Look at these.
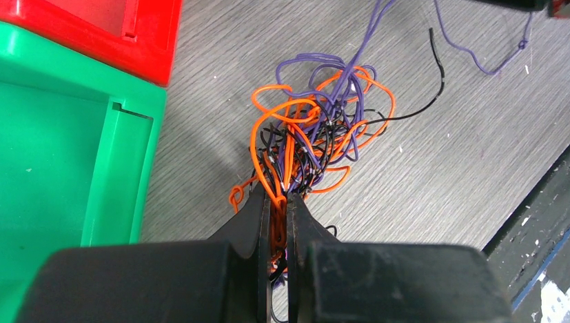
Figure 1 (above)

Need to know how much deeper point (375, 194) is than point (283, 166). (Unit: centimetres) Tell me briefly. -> Compared with point (283, 166), point (375, 194) is farther from the lens by 7.9 centimetres.
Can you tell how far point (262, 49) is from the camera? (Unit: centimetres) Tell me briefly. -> The estimated depth of point (262, 49) from the camera is 19.1 centimetres.
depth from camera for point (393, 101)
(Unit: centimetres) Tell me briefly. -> Looking through the camera, point (393, 101) is about 22.1 centimetres away.
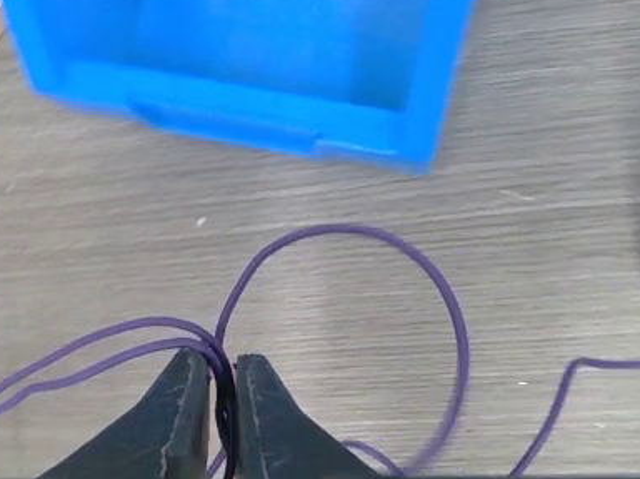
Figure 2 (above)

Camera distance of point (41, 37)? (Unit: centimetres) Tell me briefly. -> The distance between the lens and point (41, 37) is 24.7 centimetres.
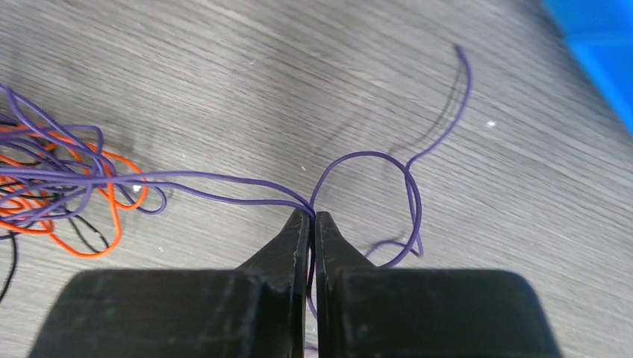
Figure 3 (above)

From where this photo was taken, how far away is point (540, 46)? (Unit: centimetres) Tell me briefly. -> In this image, the depth of point (540, 46) is roughly 13.9 centimetres.
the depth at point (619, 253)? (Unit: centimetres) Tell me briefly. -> From where the picture was taken, point (619, 253) is about 19.1 centimetres away.
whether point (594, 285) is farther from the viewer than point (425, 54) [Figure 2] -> Yep
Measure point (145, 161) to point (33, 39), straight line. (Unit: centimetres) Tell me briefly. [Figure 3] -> The distance of point (145, 161) from point (33, 39) is about 6.2 centimetres.
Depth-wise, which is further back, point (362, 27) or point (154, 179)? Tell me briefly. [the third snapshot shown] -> Checking point (362, 27) against point (154, 179), the farther from the camera turns out to be point (154, 179).
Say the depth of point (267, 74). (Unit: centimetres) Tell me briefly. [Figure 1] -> Point (267, 74) lies at roughly 19.3 centimetres from the camera.
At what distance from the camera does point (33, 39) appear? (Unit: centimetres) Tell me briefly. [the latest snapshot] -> The distance from the camera to point (33, 39) is 12.8 centimetres.
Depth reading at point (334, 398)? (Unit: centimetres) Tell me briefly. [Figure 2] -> The estimated depth of point (334, 398) from the camera is 30.1 centimetres.
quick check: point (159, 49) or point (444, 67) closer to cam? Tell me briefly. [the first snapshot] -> Depth-wise, of point (159, 49) and point (444, 67), the nearer is point (159, 49).
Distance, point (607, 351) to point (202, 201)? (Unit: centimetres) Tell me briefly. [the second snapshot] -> Point (607, 351) and point (202, 201) sit about 17.5 centimetres from each other.
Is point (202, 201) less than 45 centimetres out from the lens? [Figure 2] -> Yep
